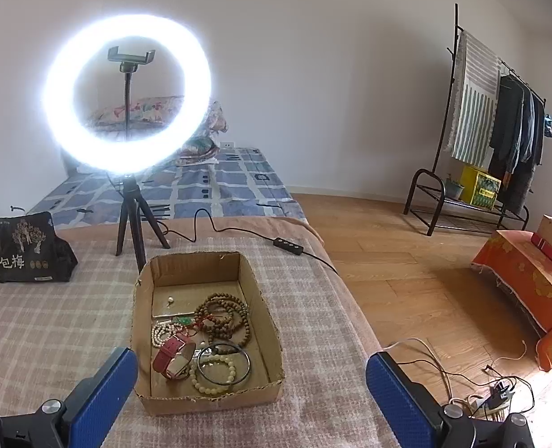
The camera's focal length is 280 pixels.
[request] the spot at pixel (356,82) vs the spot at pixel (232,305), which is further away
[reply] spot at pixel (356,82)
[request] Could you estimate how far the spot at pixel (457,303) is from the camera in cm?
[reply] 105.3
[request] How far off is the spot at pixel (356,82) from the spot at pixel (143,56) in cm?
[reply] 169.1
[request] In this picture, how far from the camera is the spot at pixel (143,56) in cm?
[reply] 32.3
